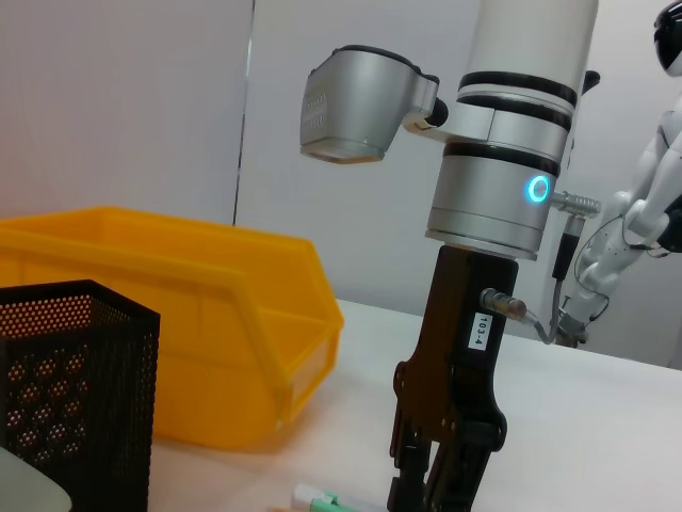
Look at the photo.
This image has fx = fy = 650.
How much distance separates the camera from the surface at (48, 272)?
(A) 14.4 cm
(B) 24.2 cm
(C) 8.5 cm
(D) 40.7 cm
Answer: (D) 40.7 cm
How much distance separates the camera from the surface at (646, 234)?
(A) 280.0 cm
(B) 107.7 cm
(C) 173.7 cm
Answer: (C) 173.7 cm
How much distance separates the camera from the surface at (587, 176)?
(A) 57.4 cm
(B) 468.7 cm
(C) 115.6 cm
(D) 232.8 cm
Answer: (D) 232.8 cm
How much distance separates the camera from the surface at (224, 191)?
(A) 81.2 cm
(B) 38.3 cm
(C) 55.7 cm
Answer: (A) 81.2 cm
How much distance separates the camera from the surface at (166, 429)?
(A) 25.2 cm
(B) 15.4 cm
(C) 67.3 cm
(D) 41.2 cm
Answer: (D) 41.2 cm
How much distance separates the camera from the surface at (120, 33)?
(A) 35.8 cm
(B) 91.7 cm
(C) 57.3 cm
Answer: (C) 57.3 cm
